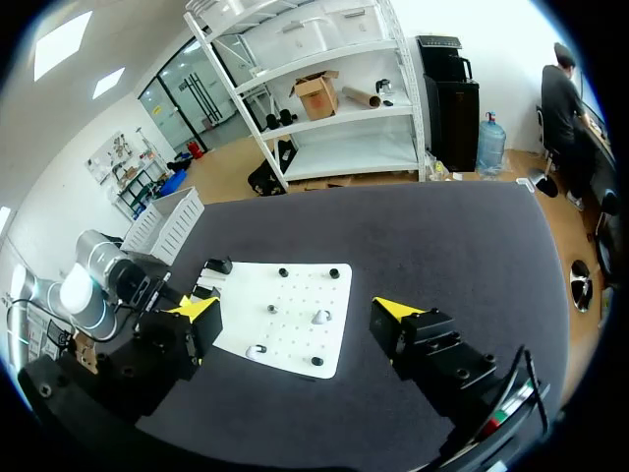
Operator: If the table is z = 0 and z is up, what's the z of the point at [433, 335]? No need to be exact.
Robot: 0.18 metres.
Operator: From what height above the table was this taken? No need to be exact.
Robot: 0.26 metres.
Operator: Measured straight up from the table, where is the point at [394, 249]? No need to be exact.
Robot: 0.00 metres.
